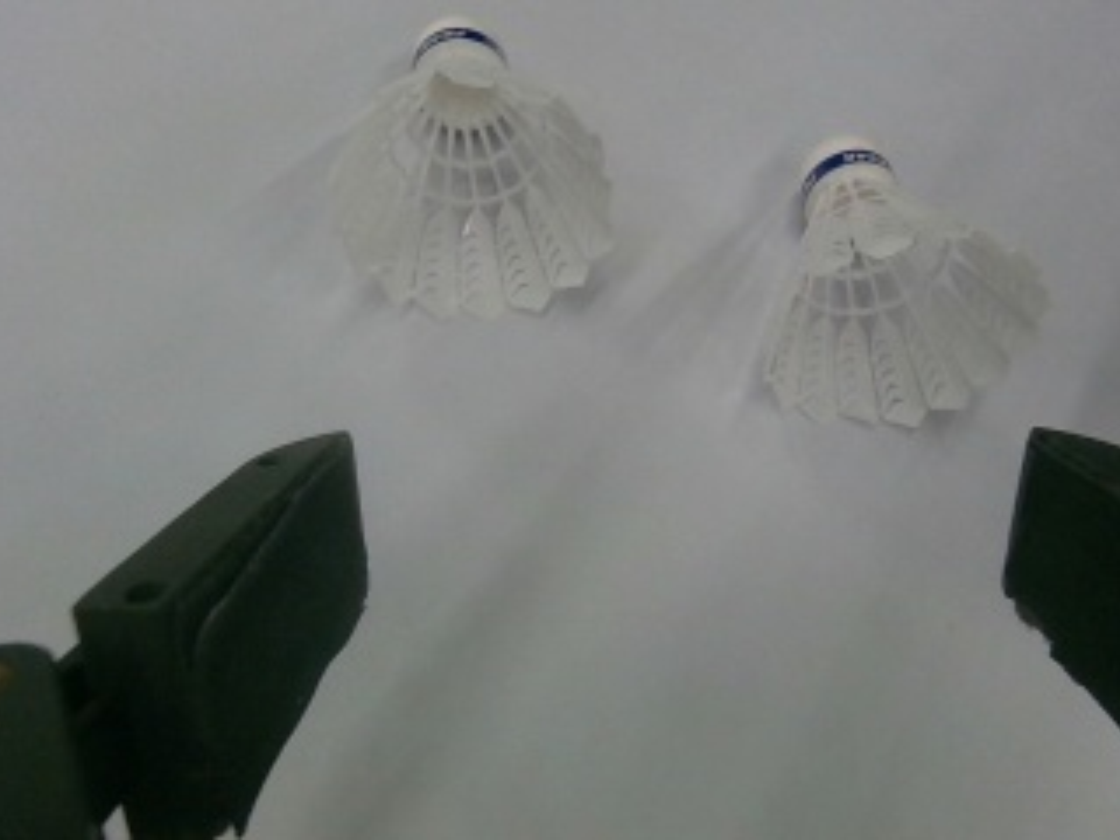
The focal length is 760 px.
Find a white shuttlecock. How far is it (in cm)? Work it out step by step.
Location: (467, 180)
Edge pixels: (368, 113), (587, 277)
Span in pixels = √((587 − 368)² + (277 − 113)²) = 274 px
Actual span ≈ 6.7 cm
Depth = focal length × actual span ÷ span in pixels = 760 × 6.7 ÷ 274 = 18.6 cm
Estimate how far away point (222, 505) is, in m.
0.08
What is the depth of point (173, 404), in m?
0.17
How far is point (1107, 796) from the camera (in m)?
0.18
